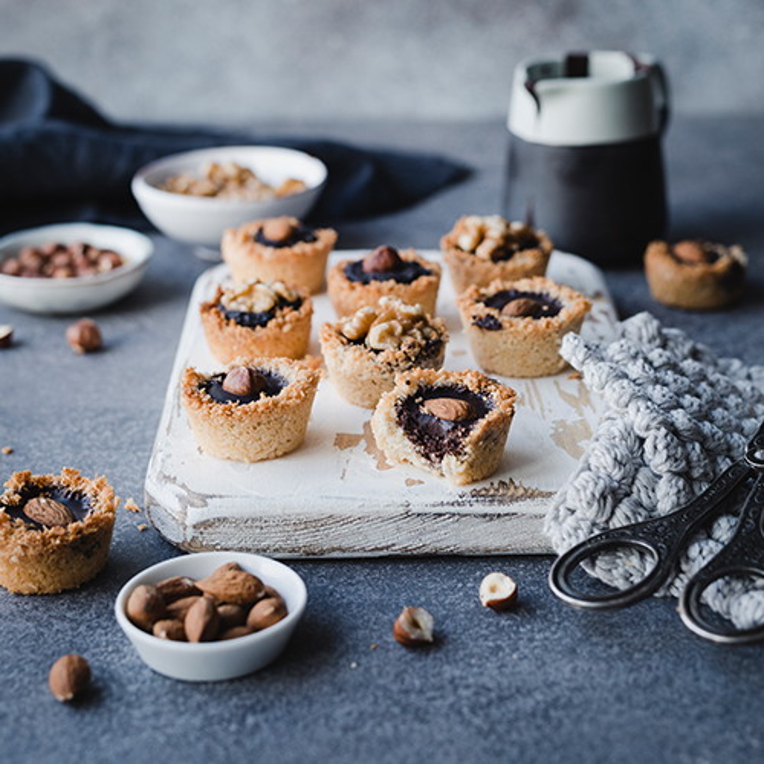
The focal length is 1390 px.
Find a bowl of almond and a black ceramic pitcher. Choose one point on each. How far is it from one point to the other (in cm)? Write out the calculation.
Bowl of almond: at (211, 615), depth ≈ 50.6 cm
Black ceramic pitcher: at (589, 153), depth ≈ 81.3 cm
Difference in the image plane ≈ 28.6 cm
Depth difference = 81.3 − 50.6 = 30.7 cm
Total distance = √(difference in the image plane² + depth difference²) = √(28.6² + 30.7²) = 42.0 cm
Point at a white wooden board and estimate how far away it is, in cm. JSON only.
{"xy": [361, 475], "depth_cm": 58.8}
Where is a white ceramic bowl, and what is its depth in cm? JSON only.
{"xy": [225, 210], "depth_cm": 83.7}
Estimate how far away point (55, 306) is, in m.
0.802
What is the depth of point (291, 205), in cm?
86.0
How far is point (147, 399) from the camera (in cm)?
71.4
